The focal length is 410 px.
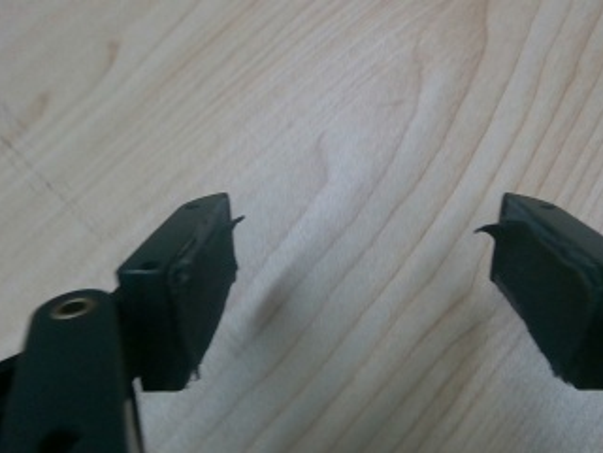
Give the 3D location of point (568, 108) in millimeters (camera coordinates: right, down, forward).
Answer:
(89, -39, 129)

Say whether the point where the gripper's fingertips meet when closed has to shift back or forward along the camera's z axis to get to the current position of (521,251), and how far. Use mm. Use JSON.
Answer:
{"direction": "back", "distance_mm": 26}

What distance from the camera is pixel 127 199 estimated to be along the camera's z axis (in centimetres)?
13.9

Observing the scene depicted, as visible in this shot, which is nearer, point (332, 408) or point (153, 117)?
point (332, 408)

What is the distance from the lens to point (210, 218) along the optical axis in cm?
9.1

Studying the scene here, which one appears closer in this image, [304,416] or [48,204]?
[304,416]

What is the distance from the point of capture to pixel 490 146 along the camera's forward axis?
0.127 metres

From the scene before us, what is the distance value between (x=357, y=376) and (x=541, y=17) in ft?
0.474

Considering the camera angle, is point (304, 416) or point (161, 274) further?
point (304, 416)

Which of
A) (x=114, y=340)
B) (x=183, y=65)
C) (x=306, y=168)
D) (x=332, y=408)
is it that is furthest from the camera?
(x=183, y=65)

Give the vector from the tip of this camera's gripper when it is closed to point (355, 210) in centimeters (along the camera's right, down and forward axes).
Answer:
(-0.3, -0.7, 1.5)

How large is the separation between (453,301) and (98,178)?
0.121 m

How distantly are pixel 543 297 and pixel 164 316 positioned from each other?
0.072 meters

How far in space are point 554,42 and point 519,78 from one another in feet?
0.072

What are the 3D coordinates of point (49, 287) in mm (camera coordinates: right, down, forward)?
(-76, 19, 131)

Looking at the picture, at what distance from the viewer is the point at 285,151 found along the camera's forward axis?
138 millimetres

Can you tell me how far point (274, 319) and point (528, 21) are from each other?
141 mm

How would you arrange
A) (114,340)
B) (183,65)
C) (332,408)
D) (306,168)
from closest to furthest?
(114,340) < (332,408) < (306,168) < (183,65)

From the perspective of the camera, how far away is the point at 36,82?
16.4cm

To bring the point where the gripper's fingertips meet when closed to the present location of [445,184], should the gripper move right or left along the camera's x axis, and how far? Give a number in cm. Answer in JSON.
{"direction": "right", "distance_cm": 2.6}

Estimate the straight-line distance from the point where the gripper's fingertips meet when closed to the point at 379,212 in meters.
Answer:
0.016

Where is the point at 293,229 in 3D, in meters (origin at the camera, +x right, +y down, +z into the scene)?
(-0.002, 0.001, 0.126)

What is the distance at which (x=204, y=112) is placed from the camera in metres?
0.148

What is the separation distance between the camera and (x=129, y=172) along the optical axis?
0.468 ft

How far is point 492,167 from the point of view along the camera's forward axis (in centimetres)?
12.4

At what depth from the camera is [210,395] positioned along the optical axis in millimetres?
112
